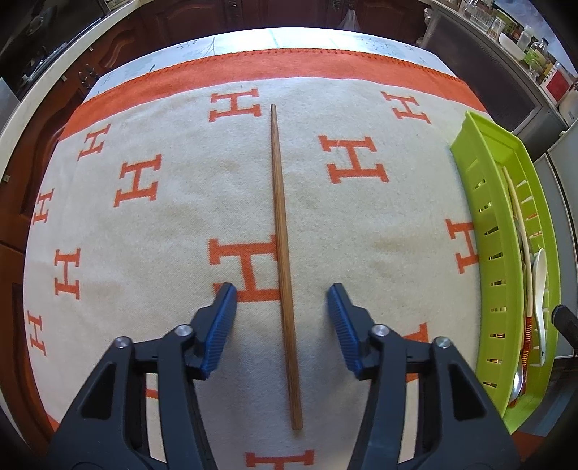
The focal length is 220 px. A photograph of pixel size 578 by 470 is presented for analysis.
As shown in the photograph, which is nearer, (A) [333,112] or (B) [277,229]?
(B) [277,229]

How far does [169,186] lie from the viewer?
146 millimetres

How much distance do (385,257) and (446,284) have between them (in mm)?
56

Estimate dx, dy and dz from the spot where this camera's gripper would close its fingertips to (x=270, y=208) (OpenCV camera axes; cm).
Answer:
(-0.8, -4.6, 1.1)

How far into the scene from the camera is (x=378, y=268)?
0.422 feet

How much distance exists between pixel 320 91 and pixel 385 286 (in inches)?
6.97

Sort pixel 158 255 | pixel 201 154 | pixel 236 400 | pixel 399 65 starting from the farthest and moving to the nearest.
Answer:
pixel 399 65
pixel 201 154
pixel 158 255
pixel 236 400

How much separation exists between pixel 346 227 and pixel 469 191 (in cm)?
12.9

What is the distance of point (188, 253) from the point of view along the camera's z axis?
0.429 feet

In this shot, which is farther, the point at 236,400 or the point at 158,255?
the point at 158,255

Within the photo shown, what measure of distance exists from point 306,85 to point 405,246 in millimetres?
170

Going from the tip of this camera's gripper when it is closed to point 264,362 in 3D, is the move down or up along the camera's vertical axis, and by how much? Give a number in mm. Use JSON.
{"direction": "down", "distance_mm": 43}

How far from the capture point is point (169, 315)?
0.117 metres

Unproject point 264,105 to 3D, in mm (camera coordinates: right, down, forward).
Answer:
(-17, -106, 174)

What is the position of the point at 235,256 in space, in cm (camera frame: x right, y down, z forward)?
(-2.9, 1.8, 13.1)

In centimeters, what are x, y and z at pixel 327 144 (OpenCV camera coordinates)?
(3.3, -6.3, 15.9)

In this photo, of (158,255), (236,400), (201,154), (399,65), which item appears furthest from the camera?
(399,65)

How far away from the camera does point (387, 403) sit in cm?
4.2

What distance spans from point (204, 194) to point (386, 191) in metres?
0.128

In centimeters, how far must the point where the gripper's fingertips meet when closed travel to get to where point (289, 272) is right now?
0.9

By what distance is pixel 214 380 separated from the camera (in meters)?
0.105

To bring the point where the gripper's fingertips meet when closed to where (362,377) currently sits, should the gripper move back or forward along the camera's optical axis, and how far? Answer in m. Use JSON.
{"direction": "back", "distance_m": 0.066}

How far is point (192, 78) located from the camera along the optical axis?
0.193 m

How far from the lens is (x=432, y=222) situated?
0.457ft

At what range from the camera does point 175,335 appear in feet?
0.232

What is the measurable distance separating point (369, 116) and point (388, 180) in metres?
0.069

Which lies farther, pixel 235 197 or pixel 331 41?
pixel 331 41
